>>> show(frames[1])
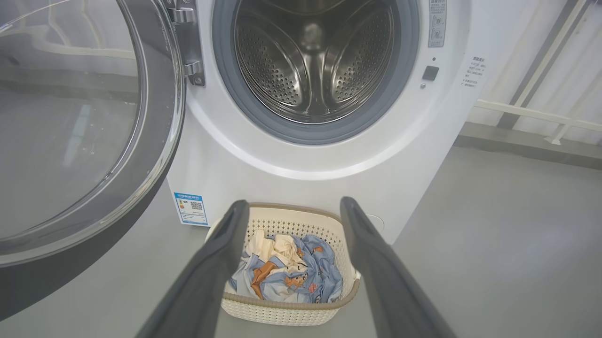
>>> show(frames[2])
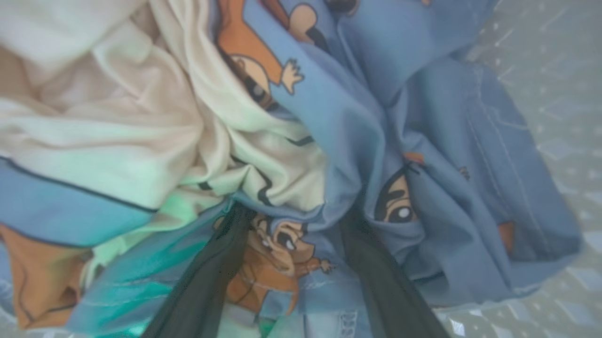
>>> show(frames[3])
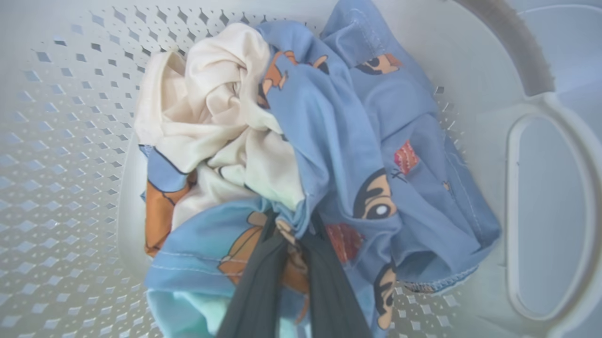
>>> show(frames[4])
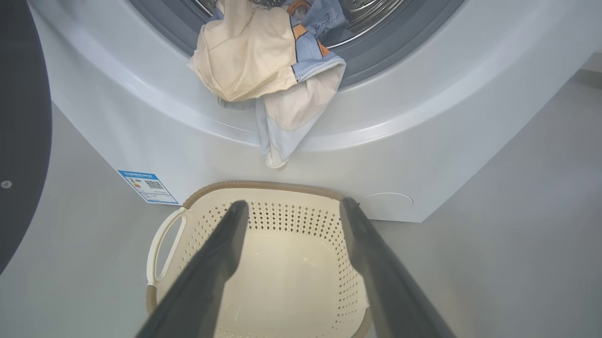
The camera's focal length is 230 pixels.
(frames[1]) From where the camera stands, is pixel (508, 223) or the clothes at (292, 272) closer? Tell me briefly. The clothes at (292, 272).
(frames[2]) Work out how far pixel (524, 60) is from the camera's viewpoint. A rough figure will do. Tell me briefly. Around 113 millimetres.
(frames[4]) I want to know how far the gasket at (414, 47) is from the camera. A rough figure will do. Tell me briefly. 210 millimetres or so.
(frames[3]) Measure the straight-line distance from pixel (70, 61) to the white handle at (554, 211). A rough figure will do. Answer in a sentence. It comes to 260 millimetres.
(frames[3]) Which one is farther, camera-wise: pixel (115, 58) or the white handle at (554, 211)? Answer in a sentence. Pixel (115, 58) is more distant.
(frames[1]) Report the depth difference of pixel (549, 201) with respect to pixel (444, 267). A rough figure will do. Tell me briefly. Looks like 313 millimetres.
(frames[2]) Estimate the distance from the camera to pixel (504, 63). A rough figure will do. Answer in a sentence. I'd estimate 112 millimetres.
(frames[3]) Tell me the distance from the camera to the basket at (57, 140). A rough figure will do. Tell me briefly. Approximately 148 millimetres.
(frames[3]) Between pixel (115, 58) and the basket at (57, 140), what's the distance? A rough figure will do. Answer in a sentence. It's about 67 millimetres.
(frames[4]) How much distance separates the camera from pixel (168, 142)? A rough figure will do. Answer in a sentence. The camera is 316 millimetres from pixel (168, 142).
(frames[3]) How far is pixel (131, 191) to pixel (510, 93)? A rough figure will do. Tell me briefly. Around 270 millimetres.
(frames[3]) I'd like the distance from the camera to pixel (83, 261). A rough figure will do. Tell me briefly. Around 167 millimetres.
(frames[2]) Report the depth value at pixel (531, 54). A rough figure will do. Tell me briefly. Approximately 112 millimetres.
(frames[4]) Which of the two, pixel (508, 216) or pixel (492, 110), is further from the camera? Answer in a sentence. Pixel (508, 216) is the farther one.
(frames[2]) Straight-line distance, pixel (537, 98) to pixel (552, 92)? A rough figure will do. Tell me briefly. Estimated: 9 millimetres.
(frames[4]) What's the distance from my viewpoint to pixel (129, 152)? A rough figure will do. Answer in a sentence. Its depth is about 340 millimetres.
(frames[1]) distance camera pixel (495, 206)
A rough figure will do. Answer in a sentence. The camera is 844 millimetres from pixel (495, 206).
